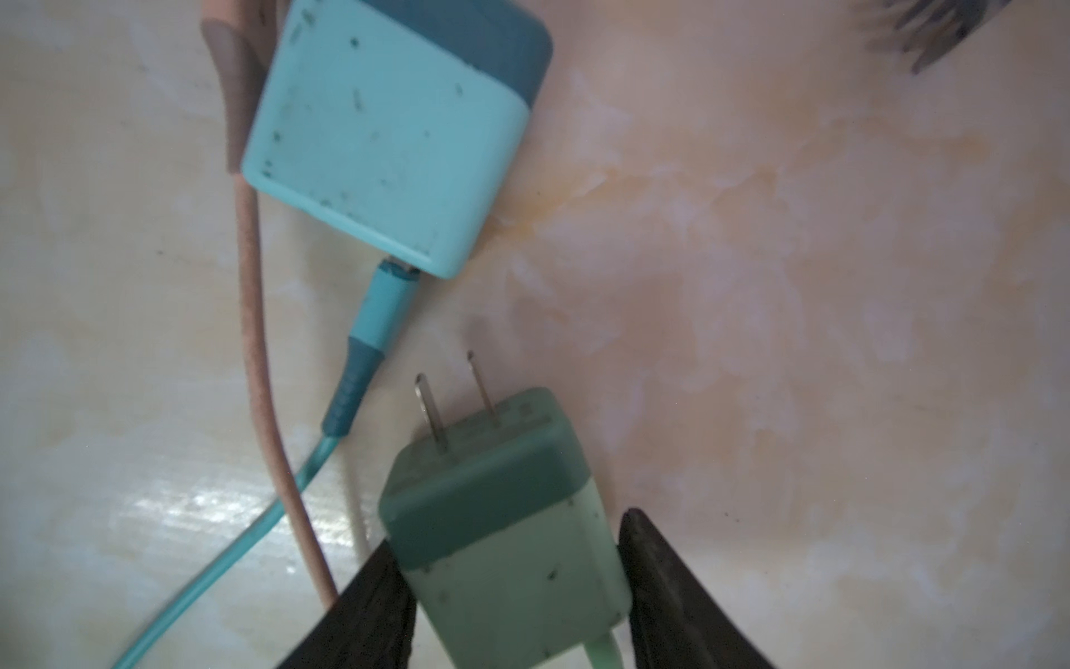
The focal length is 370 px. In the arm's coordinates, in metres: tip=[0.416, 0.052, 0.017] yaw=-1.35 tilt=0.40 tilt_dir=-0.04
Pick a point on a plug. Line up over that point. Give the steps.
Plug: pixel (492, 512)
Going straight down, the gripper lands at: (515, 531)
Gap right in the picture ≈ -0.006 m
Gap up in the picture ≈ 0.017 m
Picture right, in the arm's axes = (cos(yaw), sin(yaw)) = (cos(-1.35), sin(-1.35)) = (0.219, -0.976)
Picture up, in the arm's axes = (-sin(yaw), cos(yaw)) = (0.976, 0.219)
Move = gap right × picture right + gap up × picture up = -0.006 × (0.219, -0.976) + 0.017 × (0.976, 0.219) = (0.015, 0.010) m
Goal = tip + move = (0.416, 0.052) + (0.015, 0.010) = (0.431, 0.062) m
Distance to move = √(0.015² + 0.010²) = 0.018 m
Lined up before the move (within 0.02 m)? 0.018 < 0.02, so yes
